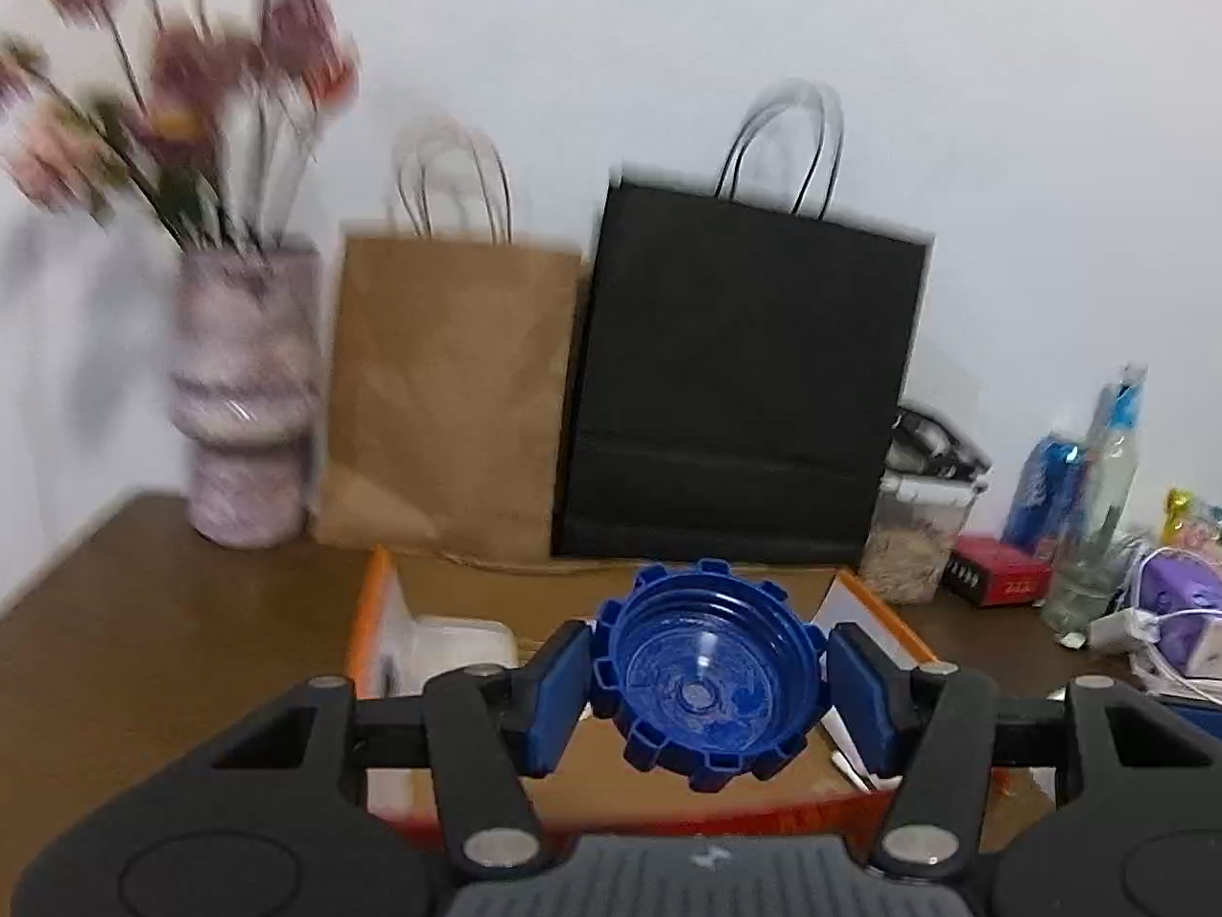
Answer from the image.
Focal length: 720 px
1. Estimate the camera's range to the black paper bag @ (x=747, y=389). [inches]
~21.2 inches
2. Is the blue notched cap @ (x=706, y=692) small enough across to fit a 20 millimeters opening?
No
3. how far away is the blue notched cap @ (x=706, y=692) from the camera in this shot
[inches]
~5.8 inches
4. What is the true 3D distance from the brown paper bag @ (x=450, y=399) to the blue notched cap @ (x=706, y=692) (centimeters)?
~45.0 centimeters
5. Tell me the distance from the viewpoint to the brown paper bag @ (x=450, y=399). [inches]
~21.0 inches
